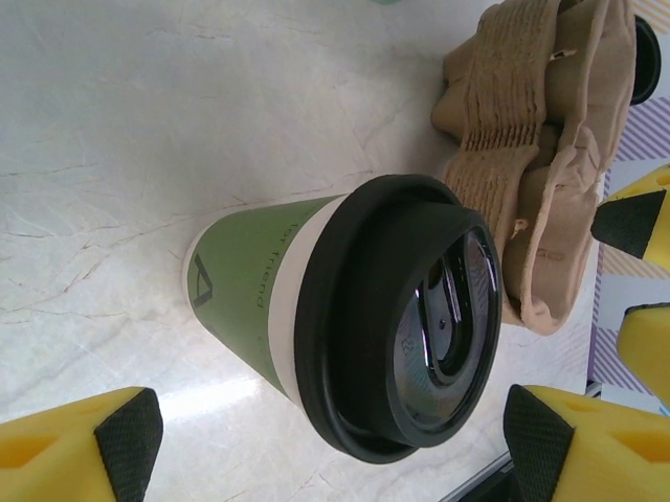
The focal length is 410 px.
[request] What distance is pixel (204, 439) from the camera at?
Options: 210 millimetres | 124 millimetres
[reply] 210 millimetres
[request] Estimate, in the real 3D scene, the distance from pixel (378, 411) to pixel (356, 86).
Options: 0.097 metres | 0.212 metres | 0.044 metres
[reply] 0.212 metres
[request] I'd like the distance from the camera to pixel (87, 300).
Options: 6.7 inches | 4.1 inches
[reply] 6.7 inches
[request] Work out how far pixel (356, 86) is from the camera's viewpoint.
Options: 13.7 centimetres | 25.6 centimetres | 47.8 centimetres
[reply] 25.6 centimetres
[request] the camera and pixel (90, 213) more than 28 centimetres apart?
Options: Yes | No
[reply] No
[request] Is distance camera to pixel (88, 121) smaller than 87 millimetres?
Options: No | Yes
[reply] No
